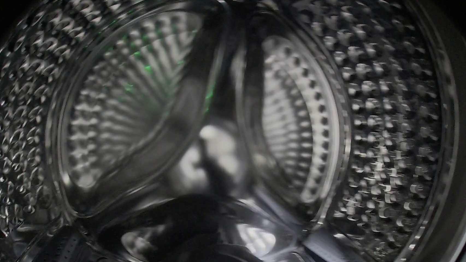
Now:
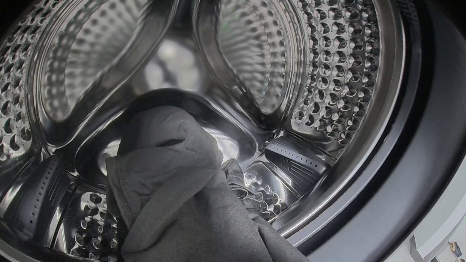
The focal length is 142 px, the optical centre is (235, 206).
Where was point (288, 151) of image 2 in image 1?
[332, 257]
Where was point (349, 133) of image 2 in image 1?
[399, 236]
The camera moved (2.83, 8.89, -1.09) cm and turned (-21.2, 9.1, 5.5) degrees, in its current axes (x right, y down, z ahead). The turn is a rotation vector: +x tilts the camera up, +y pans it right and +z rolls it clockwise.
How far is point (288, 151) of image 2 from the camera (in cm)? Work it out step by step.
Match in image 1: (332, 257)
Lens distortion: too large to triangulate
Depth ≈ 24.2 cm
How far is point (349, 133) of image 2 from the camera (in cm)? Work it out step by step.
Match in image 1: (399, 236)
Lens distortion: too large to triangulate
Depth ≈ 17.9 cm
